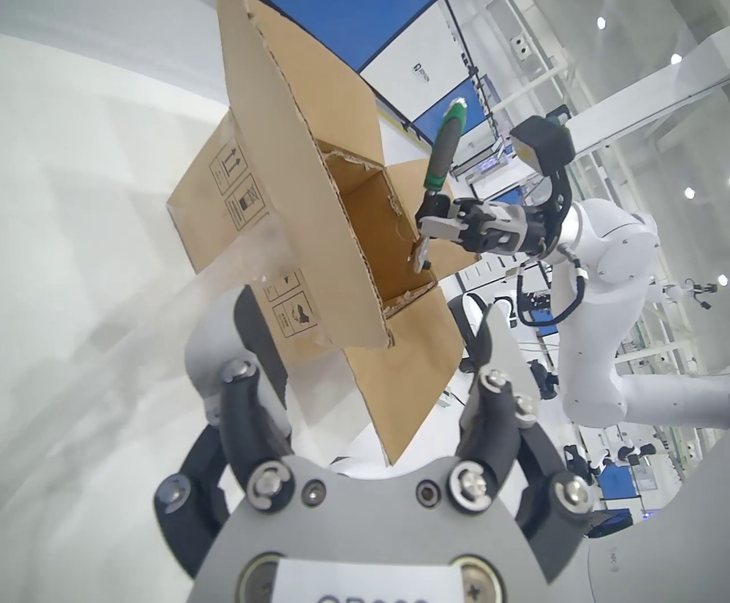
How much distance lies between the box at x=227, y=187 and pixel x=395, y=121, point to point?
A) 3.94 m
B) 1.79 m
A
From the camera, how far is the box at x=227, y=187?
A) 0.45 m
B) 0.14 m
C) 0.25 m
C
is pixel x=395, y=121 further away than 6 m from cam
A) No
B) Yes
A
